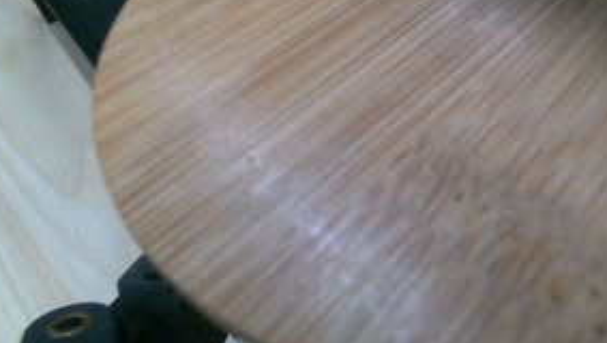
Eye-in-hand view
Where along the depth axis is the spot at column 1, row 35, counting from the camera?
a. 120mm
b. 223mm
b
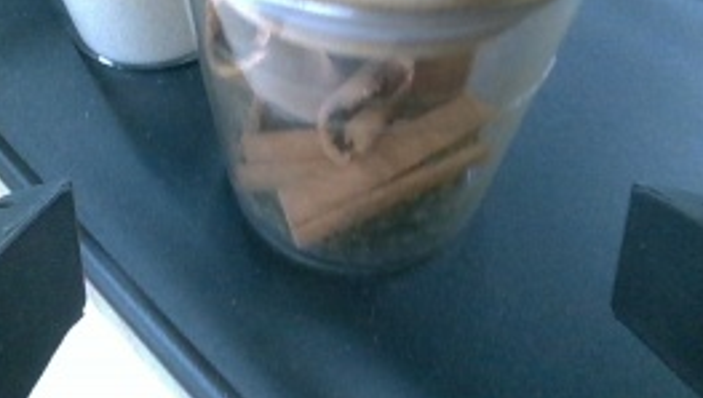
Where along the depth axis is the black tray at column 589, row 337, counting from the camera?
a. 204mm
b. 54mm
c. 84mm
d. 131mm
d
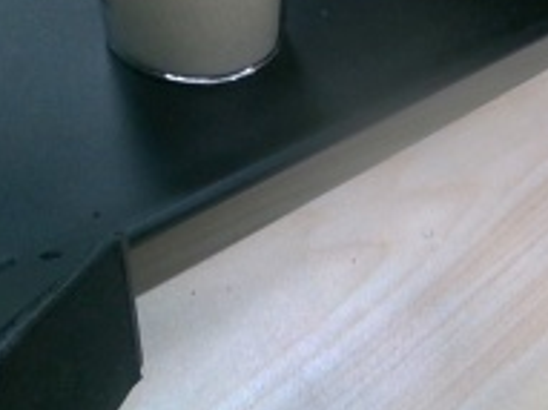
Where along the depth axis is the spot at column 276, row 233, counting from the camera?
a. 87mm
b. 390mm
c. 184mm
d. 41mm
c
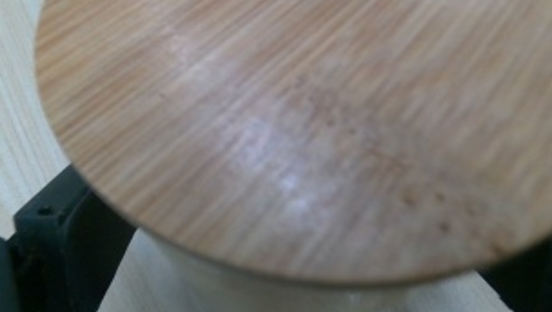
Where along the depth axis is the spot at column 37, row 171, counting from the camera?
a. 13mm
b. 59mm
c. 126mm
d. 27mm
c
